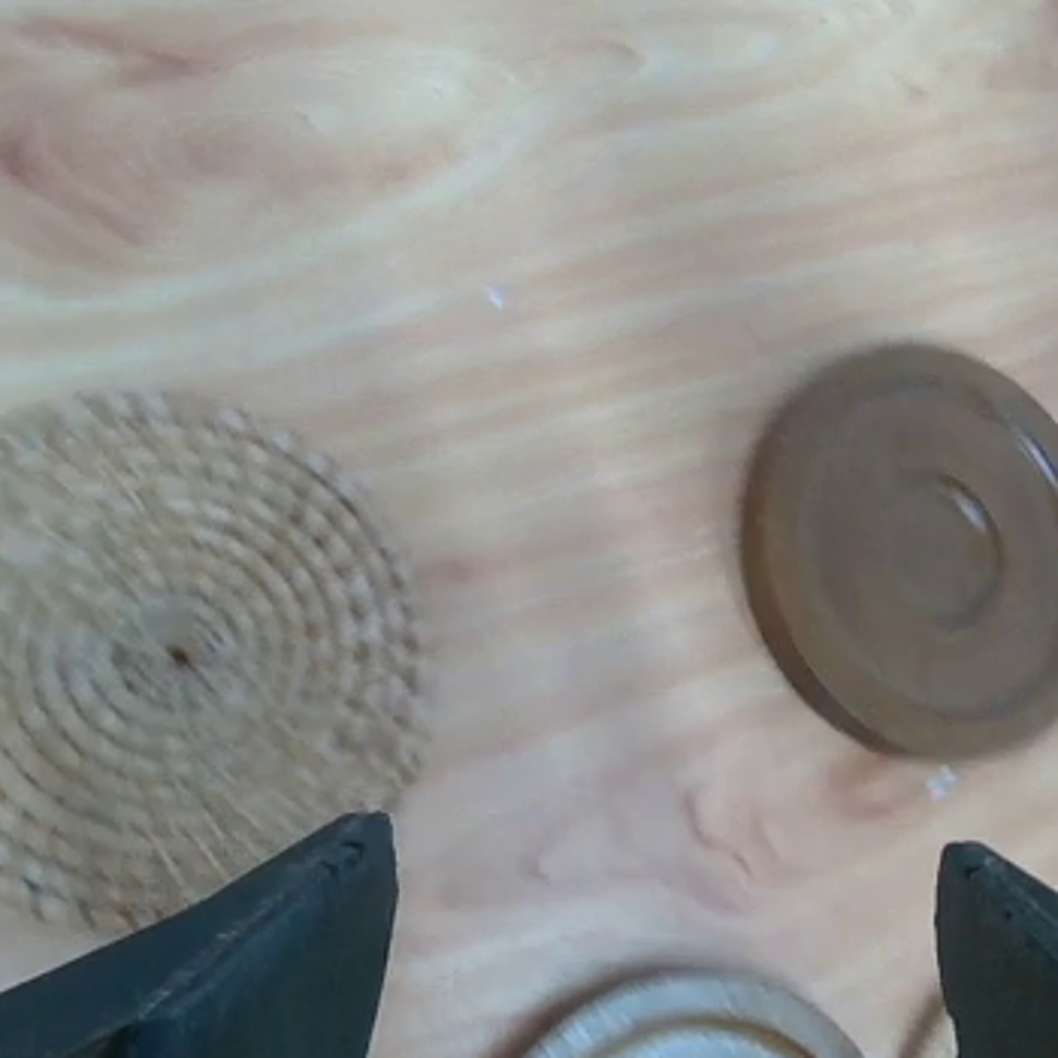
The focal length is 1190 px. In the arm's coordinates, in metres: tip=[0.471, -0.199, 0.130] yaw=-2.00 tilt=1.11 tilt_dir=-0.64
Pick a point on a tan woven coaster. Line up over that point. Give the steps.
Tan woven coaster: pixel (134, 654)
Spot straight below the gripper: (459, 881)
Gap right in the image ≈ -0.069 m
Gap up in the image ≈ 0.042 m
Image right, in the arm's axes = (cos(yaw), sin(yaw)) = (cos(-2.00), sin(-2.00)) = (-0.416, -0.909)
Image up, in the arm's axes = (-sin(yaw), cos(yaw)) = (0.909, -0.416)
Move = gap right * image right + gap up * image up = -0.069 * (-0.416, -0.909) + 0.042 * (0.909, -0.416) = (0.067, 0.045) m
Target = tip + move = (0.471, -0.199) + (0.067, 0.045) = (0.538, -0.154) m
Distance to move = sqrt(0.067^2 + 0.045^2) = 0.081 m
Lined up to begin with (within 0.02 m)? 0.081 >= 0.02, so no
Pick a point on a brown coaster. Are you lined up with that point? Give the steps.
Brown coaster: pixel (926, 557)
Spot straight below the gripper: (459, 881)
Gap right in the image ≈ 0.114 m
Gap up in the image ≈ 0.086 m
Image right, in the arm's axes = (cos(yaw), sin(yaw)) = (cos(-2.00), sin(-2.00)) = (-0.416, -0.909)
Image up, in the arm's axes = (-sin(yaw), cos(yaw)) = (0.909, -0.416)
Move = gap right * image right + gap up * image up = 0.114 * (-0.416, -0.909) + 0.086 * (0.909, -0.416) = (0.031, -0.139) m
Target = tip + move = (0.471, -0.199) + (0.031, -0.139) = (0.502, -0.338) m
Distance to move = sqrt(0.031^2 + (-0.139)^2) = 0.142 m
Lined up (within 0.02 m)? 0.142 >= 0.02, so no
